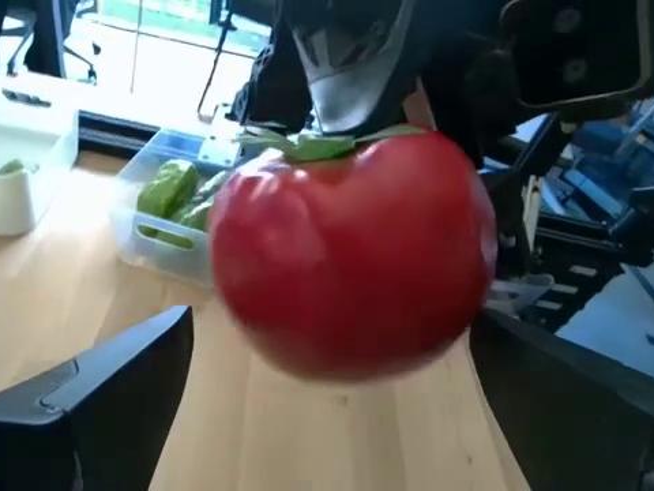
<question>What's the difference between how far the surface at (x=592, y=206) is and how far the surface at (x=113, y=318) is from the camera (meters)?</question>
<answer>1.97 metres</answer>
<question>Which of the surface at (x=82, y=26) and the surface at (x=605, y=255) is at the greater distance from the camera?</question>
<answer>the surface at (x=82, y=26)</answer>
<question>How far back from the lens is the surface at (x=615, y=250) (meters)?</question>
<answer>0.72 metres</answer>
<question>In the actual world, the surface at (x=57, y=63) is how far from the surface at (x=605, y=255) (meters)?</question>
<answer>2.15 metres</answer>
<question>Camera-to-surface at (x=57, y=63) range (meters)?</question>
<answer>1.86 metres</answer>
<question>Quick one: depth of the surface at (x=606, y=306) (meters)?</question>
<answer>1.97 metres</answer>
